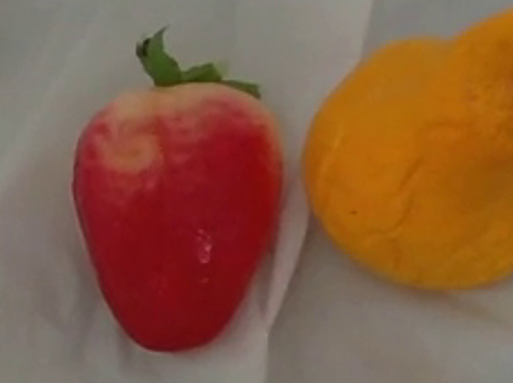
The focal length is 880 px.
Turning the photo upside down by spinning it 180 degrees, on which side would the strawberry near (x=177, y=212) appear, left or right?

right

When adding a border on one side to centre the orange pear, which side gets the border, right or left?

right

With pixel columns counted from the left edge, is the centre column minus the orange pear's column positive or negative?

negative

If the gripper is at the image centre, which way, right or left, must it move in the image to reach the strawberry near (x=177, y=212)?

left

